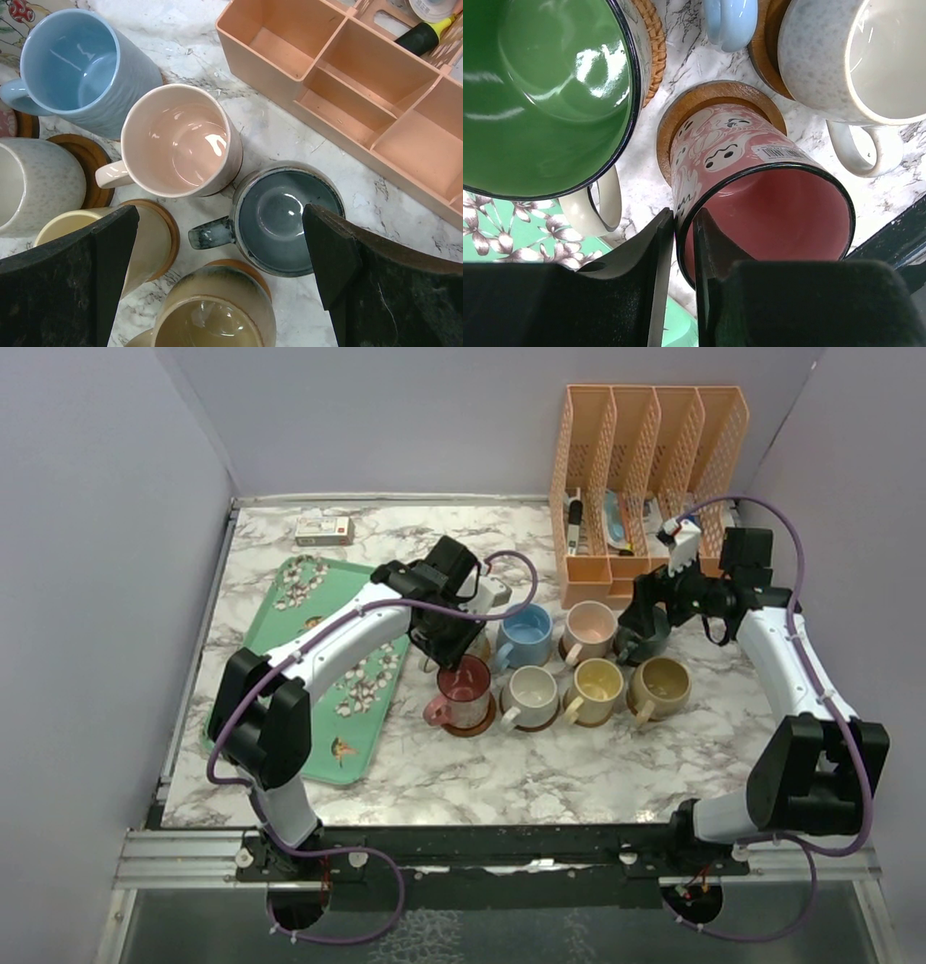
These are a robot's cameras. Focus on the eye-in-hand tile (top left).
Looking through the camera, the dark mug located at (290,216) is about 28.5 centimeters away.
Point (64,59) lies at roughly 27.2 centimeters from the camera.
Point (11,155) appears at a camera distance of 25.5 centimeters.
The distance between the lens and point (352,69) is 26.8 centimeters.
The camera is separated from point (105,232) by 11.0 centimeters.
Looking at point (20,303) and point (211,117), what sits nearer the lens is point (20,303).
